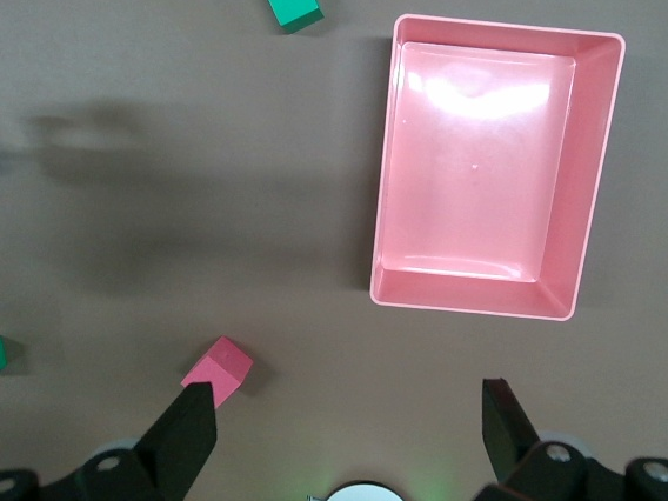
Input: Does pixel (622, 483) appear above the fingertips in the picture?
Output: No.
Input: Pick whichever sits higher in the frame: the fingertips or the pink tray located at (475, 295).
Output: In the frame, the pink tray located at (475, 295) appears higher than the fingertips.
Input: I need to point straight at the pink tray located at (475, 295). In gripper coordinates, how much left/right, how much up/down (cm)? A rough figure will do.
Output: It's 14 cm to the right and 8 cm down in the gripper's frame.
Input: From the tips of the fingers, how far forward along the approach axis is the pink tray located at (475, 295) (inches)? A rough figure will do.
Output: About 16 in, forward only.
